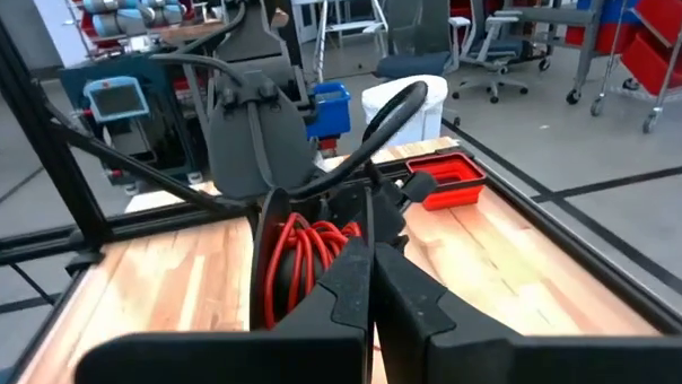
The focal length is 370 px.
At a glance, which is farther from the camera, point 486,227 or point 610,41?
point 610,41

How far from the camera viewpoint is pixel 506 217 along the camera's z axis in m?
0.60

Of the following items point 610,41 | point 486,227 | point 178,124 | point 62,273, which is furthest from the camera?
point 610,41

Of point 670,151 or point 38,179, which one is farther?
point 38,179

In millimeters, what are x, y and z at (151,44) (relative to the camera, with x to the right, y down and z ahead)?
(-1130, -880, 2149)

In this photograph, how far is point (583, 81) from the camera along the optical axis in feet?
10.03

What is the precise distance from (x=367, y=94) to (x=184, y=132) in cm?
129.1

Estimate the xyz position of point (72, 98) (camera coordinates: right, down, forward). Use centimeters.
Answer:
(-160.9, -55.9, 214.7)

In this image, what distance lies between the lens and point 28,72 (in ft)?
1.73

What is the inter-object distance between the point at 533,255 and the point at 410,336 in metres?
0.52

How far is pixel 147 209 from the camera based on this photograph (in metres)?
0.72

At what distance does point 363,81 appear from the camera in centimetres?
437.3

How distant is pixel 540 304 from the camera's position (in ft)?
1.45

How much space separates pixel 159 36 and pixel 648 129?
3.22 m

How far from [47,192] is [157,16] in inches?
62.18

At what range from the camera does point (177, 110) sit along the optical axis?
231.6 centimetres

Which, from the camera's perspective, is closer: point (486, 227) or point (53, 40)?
point (486, 227)

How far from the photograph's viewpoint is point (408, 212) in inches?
25.32

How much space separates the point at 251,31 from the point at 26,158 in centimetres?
432.4

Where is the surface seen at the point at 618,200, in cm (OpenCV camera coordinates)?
(142.4, 4.4, 187.8)

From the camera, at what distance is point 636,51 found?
8.386 ft

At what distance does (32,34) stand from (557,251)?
604.7cm

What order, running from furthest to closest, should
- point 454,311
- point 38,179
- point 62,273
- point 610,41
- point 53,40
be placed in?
point 53,40, point 38,179, point 610,41, point 62,273, point 454,311
